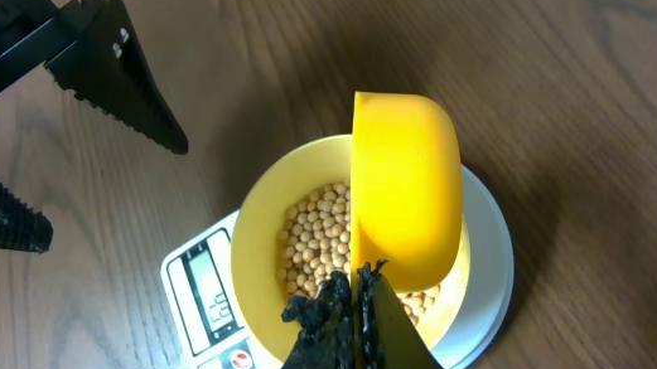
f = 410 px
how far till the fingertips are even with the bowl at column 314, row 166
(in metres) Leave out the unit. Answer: 0.135
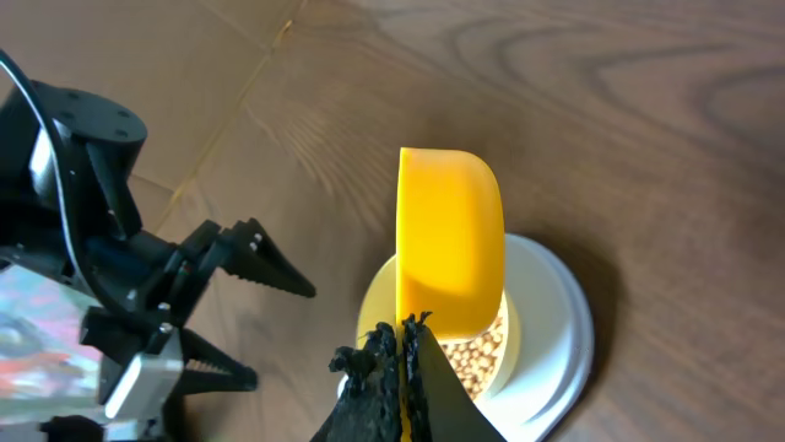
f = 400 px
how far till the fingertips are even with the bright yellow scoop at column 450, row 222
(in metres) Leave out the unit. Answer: 0.034
